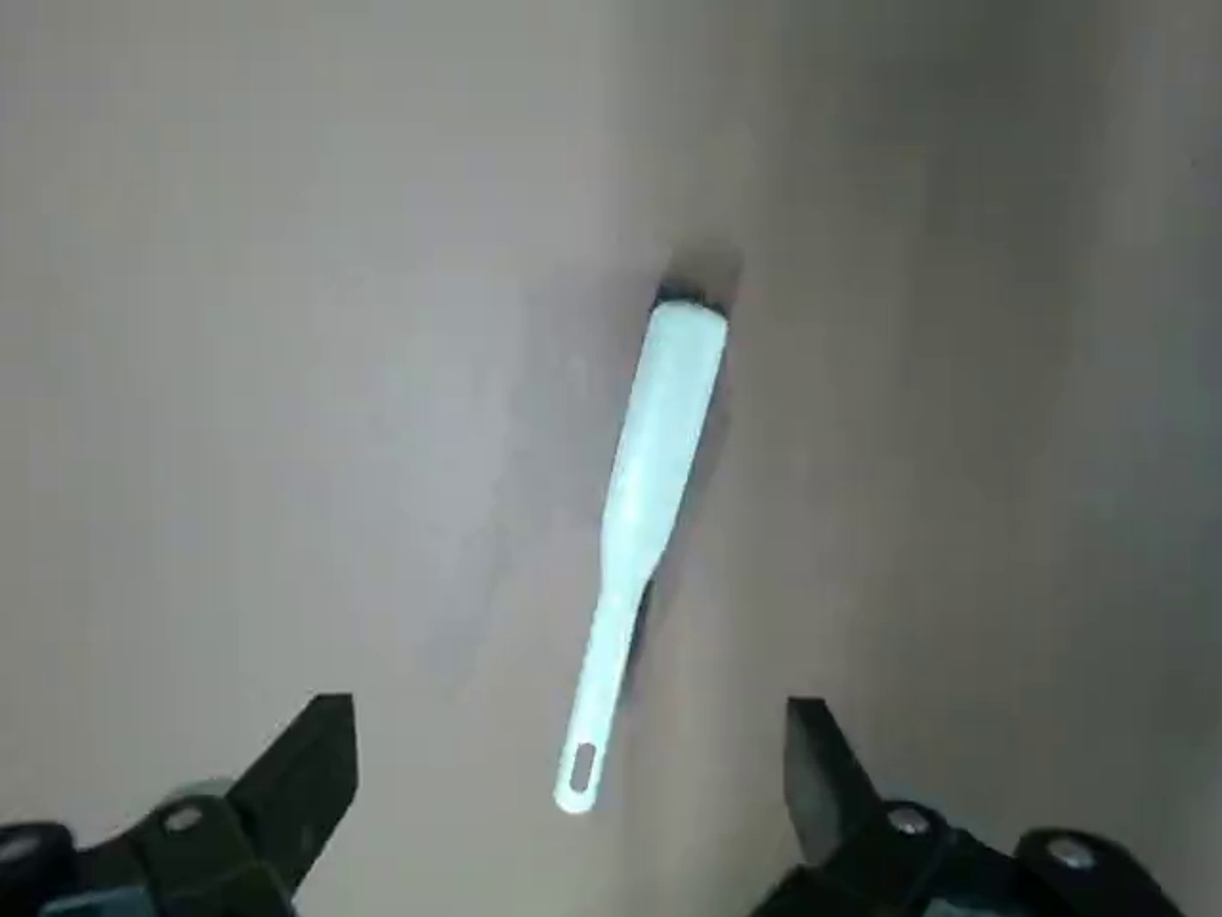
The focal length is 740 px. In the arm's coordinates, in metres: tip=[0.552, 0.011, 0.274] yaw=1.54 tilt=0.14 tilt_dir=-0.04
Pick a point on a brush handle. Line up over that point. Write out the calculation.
Brush handle: at (684, 339)
Spot straight below the gripper: (608, 433)
Error right in the picture ≈ 0.037 m
Error up in the picture ≈ 0.056 m
Picture right, in the arm's axes = (cos(yaw), sin(yaw)) = (cos(1.54), sin(1.54)) = (0.031, 1.000)
Picture up, in the arm's axes = (-sin(yaw), cos(yaw)) = (-1.000, 0.031)
Move = error right * picture right + error up * picture up = 0.037 * (0.031, 1.000) + 0.056 * (-1.000, 0.031) = (-0.055, 0.039) m
New position = tip + move = (0.552, 0.011) + (-0.055, 0.039) = (0.497, 0.050) m
Distance to move = sqrt((-0.055)^2 + 0.039^2) = 0.067 m
Lined up already (within 0.02 m)? 0.067 >= 0.02, so no
